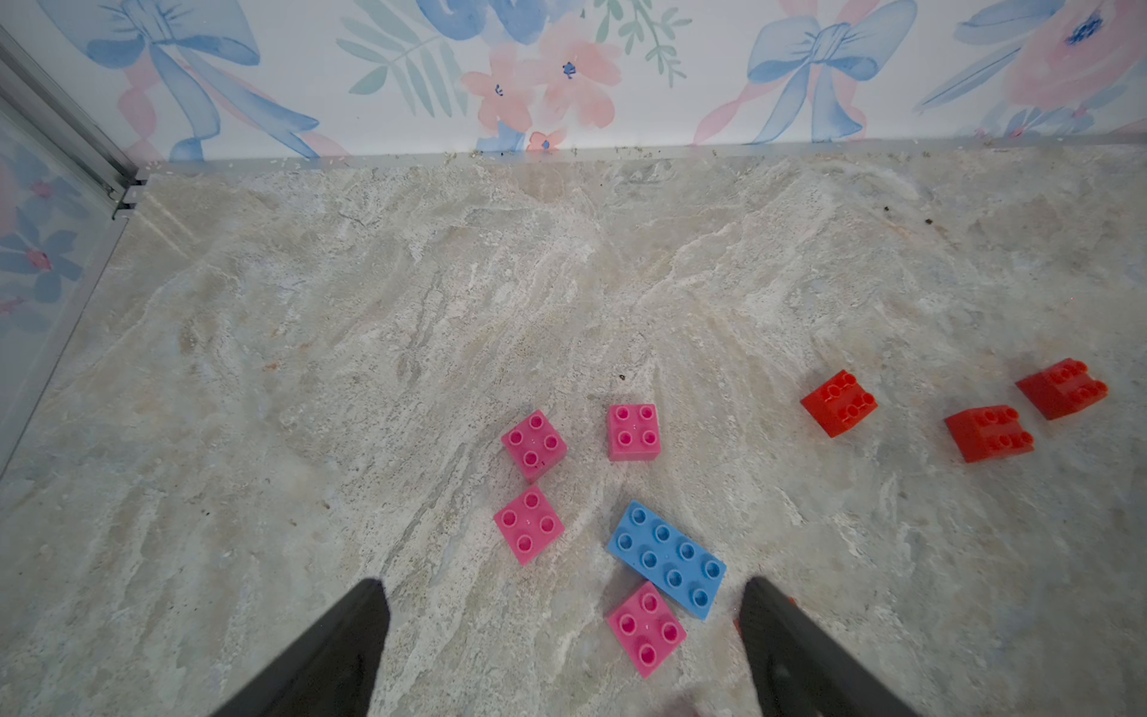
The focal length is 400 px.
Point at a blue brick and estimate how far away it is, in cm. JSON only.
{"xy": [655, 548], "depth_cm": 23.7}
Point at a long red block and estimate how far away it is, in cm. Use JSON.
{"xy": [989, 434], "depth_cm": 27.5}
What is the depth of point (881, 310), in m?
0.34
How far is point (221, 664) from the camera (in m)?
0.22
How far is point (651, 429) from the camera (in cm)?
26.7
